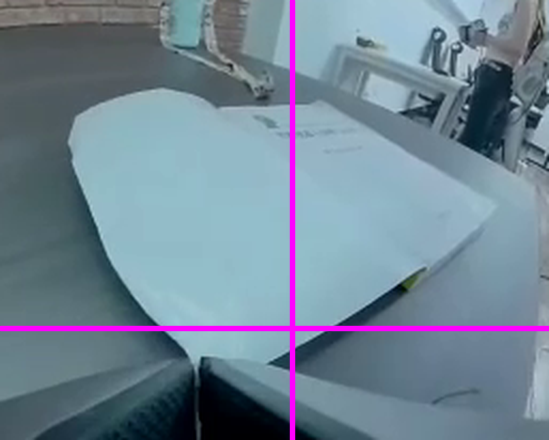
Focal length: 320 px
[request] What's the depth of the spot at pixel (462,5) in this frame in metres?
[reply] 3.78 meters
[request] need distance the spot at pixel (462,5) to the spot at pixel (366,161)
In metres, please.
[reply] 5.07 meters
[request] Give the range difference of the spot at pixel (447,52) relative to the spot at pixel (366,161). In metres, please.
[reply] 4.13 meters
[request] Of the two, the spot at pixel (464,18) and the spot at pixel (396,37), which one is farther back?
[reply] The spot at pixel (464,18)
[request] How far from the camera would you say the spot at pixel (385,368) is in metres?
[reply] 0.17 meters
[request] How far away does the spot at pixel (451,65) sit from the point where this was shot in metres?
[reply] 4.62 meters
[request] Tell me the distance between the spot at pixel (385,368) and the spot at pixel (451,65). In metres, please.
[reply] 5.74 meters
